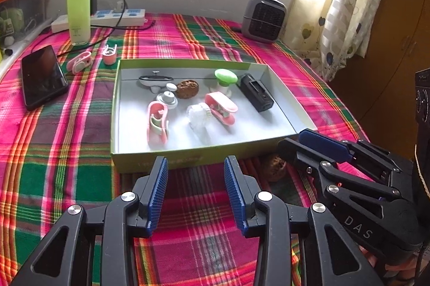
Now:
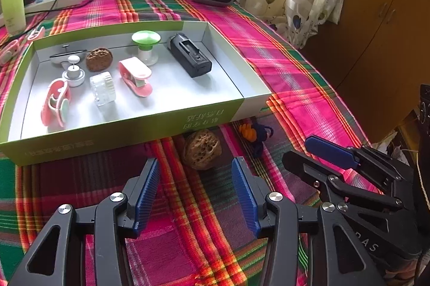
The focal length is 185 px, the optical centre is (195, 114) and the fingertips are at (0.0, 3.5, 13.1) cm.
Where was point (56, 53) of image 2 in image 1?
[143, 76]
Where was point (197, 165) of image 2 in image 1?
[272, 178]
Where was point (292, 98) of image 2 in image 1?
[327, 132]
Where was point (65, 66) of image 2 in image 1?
[155, 90]
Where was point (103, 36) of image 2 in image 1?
[186, 67]
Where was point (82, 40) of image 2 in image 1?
[168, 68]
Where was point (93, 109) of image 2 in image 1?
[189, 131]
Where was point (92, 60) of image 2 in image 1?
[184, 89]
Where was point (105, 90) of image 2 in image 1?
[205, 118]
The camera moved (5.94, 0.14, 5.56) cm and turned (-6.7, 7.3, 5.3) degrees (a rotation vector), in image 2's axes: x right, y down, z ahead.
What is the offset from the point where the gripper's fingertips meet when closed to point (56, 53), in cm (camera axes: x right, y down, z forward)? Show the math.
Same point in image 1: (143, 76)
Lens distortion: too large to triangulate
Depth: about 17.1 cm
Right of the camera: about -17.2 cm
Down from the camera: about -7.5 cm
From the fingertips = (right, down, depth) - fingertips = (-17.2, -7.5, 17.1) - (0.0, 3.5, 13.1) = (-17.2, -11.0, 4.0) cm
Between the fingers? no
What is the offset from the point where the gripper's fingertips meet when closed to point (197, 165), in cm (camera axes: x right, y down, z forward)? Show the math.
Same point in image 1: (272, 178)
Lens distortion: too large to triangulate
Depth: about 12.7 cm
Right of the camera = (x - centre x) * depth / focal length = (197 - 195) * 12.7 / 185 = 0.1 cm
Down from the camera = (y - centre y) * depth / focal length = (165 - 114) * 12.7 / 185 = 3.5 cm
From the fingertips = (right, down, depth) - fingertips = (0.1, 3.5, 12.7) - (0.0, 3.5, 13.1) = (0.1, 0.0, -0.4) cm
Between the fingers? yes
